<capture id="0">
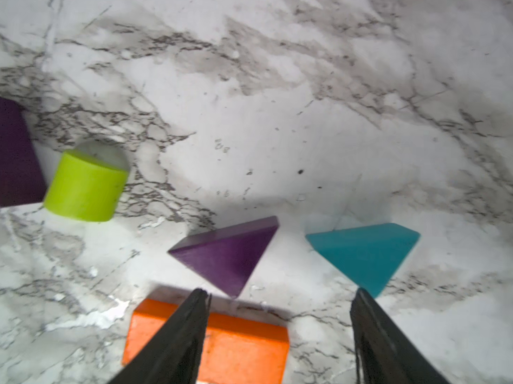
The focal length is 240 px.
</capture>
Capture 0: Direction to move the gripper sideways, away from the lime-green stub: right.
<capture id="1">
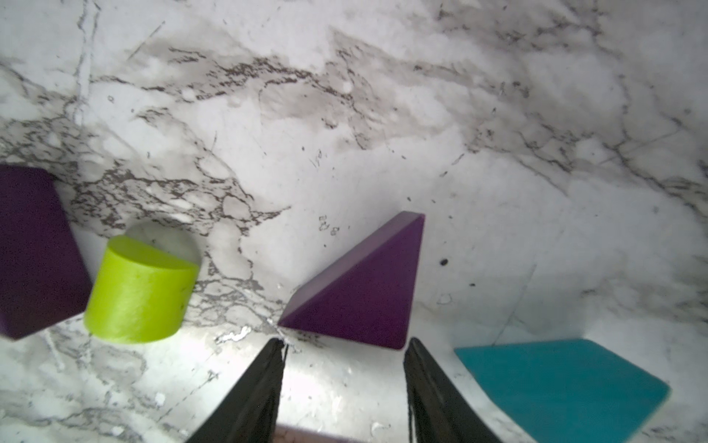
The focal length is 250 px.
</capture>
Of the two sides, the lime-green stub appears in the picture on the left.
